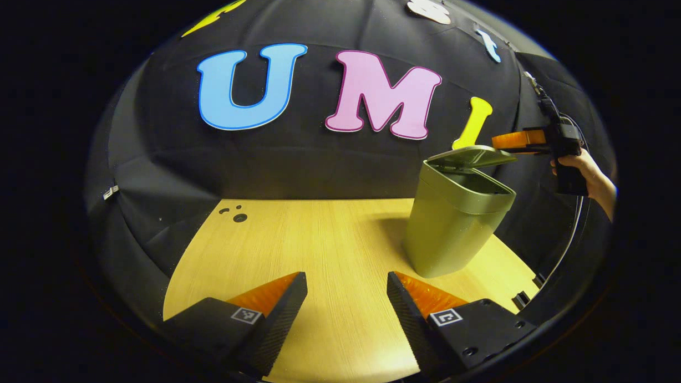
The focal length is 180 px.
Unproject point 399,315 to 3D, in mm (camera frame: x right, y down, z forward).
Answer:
(41, 100, 92)

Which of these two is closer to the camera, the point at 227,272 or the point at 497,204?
the point at 497,204

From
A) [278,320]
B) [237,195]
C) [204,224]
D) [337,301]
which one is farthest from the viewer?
[237,195]

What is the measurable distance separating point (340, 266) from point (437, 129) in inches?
22.52

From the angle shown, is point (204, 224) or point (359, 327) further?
point (204, 224)

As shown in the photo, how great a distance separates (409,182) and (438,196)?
0.332 metres

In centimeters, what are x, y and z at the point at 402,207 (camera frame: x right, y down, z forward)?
(25.1, 7.1, 68.4)

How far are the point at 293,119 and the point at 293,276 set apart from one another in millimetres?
442

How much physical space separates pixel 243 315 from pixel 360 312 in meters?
0.308

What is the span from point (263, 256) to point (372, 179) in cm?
45.4

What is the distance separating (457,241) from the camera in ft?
0.957

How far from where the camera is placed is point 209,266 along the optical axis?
323mm

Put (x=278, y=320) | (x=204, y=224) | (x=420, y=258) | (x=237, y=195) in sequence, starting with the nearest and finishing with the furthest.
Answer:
(x=278, y=320)
(x=420, y=258)
(x=204, y=224)
(x=237, y=195)

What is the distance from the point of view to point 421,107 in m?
0.463

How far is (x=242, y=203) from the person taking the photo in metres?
0.612

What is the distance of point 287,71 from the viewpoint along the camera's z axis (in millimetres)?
340

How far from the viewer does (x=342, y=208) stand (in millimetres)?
650

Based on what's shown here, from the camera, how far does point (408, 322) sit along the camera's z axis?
0.074 m

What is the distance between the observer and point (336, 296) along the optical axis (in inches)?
12.37

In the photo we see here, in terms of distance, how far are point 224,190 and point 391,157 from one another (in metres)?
0.617

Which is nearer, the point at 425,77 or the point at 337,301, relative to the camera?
the point at 337,301

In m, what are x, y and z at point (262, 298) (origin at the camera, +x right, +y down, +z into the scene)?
(-0.054, 0.082, 0.092)

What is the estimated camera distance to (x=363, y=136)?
511mm
